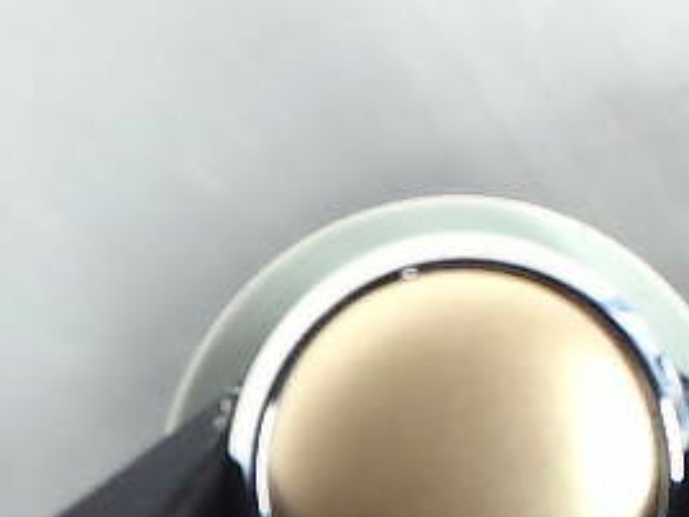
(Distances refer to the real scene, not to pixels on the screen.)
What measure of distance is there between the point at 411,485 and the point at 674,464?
0.023 meters

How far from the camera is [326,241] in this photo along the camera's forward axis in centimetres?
12.2

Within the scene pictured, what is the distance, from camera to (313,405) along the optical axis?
105mm

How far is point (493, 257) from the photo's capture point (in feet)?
0.355

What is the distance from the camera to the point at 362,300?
0.107 m

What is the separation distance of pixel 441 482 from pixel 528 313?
17mm

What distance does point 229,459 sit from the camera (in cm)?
11.4

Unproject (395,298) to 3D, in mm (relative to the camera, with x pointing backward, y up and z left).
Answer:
(-107, -4, -5)

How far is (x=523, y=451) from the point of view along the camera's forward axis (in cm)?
10.2

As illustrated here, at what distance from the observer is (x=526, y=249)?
10.9 centimetres

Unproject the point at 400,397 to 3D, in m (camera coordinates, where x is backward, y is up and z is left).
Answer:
(-0.104, -0.012, -0.005)

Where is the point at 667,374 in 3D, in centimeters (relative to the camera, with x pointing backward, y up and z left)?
(-10.4, -1.1, -2.9)

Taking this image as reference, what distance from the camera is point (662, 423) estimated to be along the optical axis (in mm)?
105

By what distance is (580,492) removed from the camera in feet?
0.330
